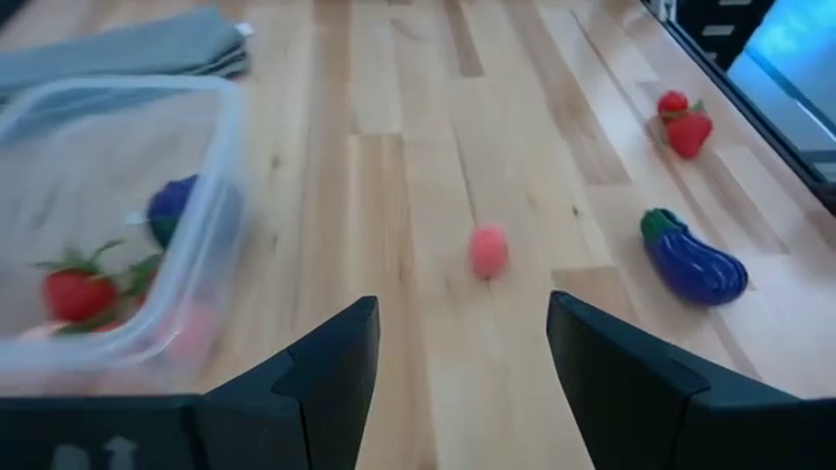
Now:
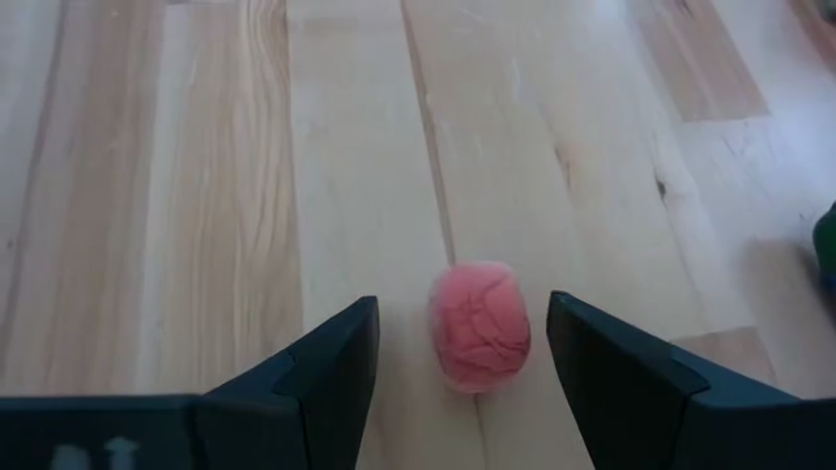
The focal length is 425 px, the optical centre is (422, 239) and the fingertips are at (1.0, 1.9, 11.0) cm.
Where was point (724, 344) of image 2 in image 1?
[599, 272]
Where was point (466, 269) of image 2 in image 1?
[484, 229]
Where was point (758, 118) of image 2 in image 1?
[625, 184]
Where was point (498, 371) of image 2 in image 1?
[495, 260]
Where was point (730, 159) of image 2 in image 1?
[610, 201]
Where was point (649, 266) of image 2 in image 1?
[567, 241]
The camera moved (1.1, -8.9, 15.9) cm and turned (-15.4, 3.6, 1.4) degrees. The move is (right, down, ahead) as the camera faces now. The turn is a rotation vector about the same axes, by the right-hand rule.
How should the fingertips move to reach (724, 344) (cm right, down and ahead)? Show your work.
Same point in image 1: (599, 272)
Lens distortion: small
Corrected for the turn = (599, 272) rotated by (15.4, -3.6, -1.4) degrees = (570, 153)
Disparity in y = 153 - 344 = -191 px
Pixels from centre = 153 - 239 = -86 px
Depth = (focal length · move down - pixels from centre · move ahead) / disparity = (425 · (-8.9) - (-86) · 15.9) / (-191) = (-3782.5 - (-1367.4)) / (-191) = -2415.1 / (-191) = 12.6 cm
Right of the camera ≈ 9.1 cm
Down from the camera ≈ 3.2 cm
From the fingertips = (right, down, depth) - fingertips = (9.1, 3.2, 12.6) - (1.0, 1.9, 11.0) = (8.1, 1.3, 1.6) cm
Between the fingers? no
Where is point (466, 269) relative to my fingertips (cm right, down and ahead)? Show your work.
Same point in image 1: (484, 229)
Lens distortion: small
Corrected for the turn = (484, 229) rotated by (15.4, -3.6, -1.4) degrees = (457, 110)
Disparity in y = 110 - 269 = -159 px
Pixels from centre = 110 - 239 = -129 px
Depth = (focal length · move down - pixels from centre · move ahead) / disparity = (425 · (-8.9) - (-129) · 15.9) / (-159) = (-3782.5 - (-2051.1)) / (-159) = -1731.4 / (-159) = 10.9 cm
Right of the camera = (x - centre x) · depth / focal length = (466 - 422) · 10.9 / 425 = 1.1 cm
Down from the camera = (y - centre y) · depth / focal length = (269 - 239) · 10.9 / 425 = 0.8 cm
From the fingertips = (right, down, depth) - fingertips = (1.1, 0.8, 10.9) - (1.0, 1.9, 11.0) = (0.1, -1.1, -0.1) cm
Between the fingers? maybe
